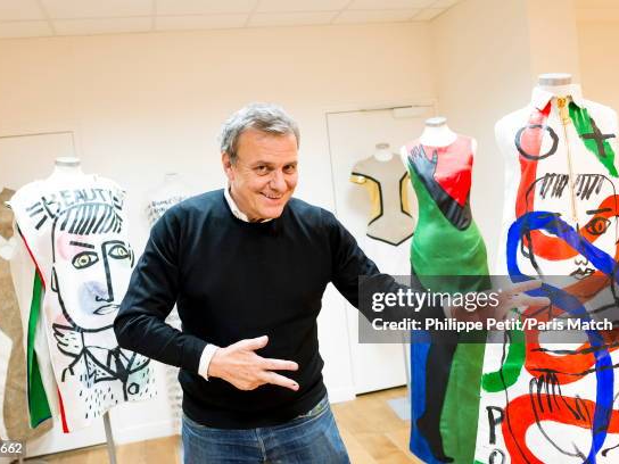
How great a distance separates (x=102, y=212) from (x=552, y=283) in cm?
175

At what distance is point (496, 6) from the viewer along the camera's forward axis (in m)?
3.49

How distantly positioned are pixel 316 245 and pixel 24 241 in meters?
1.39

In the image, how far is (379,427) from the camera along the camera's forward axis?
365cm

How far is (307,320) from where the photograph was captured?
1.46 metres

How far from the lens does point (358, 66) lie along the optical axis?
4158mm

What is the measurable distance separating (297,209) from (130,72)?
104 inches

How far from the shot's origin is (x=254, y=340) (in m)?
1.20

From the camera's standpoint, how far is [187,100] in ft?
12.6

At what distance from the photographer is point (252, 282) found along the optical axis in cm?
140

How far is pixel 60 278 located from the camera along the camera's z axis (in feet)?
7.46

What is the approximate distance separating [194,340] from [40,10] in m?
2.68

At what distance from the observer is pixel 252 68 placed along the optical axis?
13.0 ft

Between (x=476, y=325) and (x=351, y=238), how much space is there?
2.27 feet

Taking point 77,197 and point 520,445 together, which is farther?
point 77,197

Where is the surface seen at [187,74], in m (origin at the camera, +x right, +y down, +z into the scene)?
(-0.81, -1.04, 3.84)

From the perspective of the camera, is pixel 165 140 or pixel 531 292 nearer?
pixel 531 292

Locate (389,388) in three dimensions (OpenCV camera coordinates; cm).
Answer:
(59, 115, 432)

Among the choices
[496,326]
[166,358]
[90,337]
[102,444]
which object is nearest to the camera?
[166,358]

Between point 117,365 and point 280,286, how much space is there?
1.21 metres

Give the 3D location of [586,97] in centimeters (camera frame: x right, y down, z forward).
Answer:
(202, -98, 432)

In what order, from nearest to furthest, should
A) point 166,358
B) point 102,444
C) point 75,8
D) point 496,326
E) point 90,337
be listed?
point 166,358 < point 496,326 < point 90,337 < point 75,8 < point 102,444

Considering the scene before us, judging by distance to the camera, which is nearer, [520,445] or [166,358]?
[166,358]
